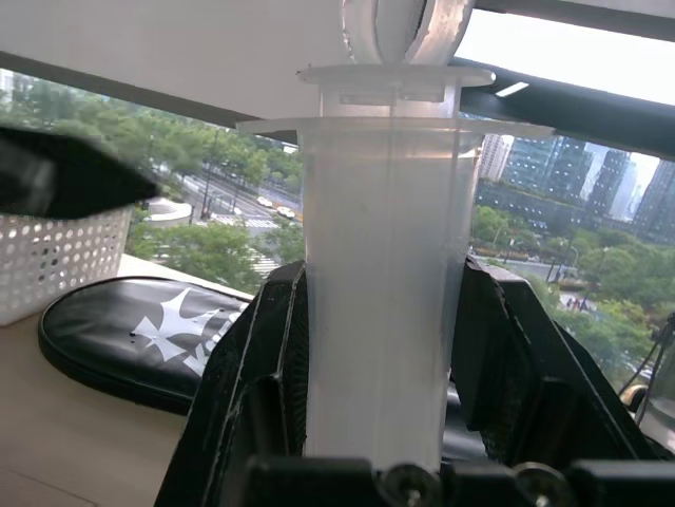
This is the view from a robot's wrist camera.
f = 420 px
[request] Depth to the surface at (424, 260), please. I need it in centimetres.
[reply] about 8.3 cm
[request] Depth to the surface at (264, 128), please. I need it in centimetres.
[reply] about 9.0 cm
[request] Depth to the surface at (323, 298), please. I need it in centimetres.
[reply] about 9.0 cm
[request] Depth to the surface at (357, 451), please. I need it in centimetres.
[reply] about 9.4 cm
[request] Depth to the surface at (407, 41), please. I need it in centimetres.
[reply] about 8.3 cm
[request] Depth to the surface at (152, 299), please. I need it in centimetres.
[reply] about 44.2 cm
